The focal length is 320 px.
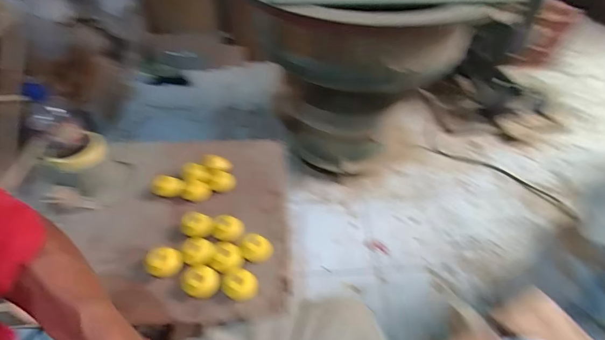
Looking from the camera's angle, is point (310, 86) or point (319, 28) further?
point (310, 86)

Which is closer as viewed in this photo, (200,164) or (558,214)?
(200,164)

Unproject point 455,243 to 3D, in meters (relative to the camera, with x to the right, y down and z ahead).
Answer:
(0.560, 0.270, 1.187)

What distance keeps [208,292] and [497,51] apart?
64.33 inches

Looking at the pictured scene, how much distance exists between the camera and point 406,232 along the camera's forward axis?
1.201m

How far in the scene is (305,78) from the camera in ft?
3.373

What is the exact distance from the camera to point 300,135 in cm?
150.1

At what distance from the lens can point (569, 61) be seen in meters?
1.935

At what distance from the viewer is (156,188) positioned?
2.134 ft

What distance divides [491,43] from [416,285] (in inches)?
43.48

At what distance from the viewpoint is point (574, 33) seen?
181.6 cm

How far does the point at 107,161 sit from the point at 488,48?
1588mm

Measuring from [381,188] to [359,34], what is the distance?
70.5 centimetres

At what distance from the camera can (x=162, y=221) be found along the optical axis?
0.623 m

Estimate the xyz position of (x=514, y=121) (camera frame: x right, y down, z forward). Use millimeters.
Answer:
(1016, -234, 1550)

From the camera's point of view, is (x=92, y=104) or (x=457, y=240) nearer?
(x=457, y=240)

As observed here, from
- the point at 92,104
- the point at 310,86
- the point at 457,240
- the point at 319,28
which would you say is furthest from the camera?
the point at 92,104

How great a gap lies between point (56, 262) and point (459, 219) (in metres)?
1.288

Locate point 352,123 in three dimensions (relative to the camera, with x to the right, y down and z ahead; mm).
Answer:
(180, -167, 1157)

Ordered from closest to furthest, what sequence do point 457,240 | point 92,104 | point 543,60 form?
1. point 457,240
2. point 92,104
3. point 543,60

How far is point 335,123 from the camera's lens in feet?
3.884

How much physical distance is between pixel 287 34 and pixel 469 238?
0.959 meters

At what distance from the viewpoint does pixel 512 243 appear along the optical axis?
1151 mm
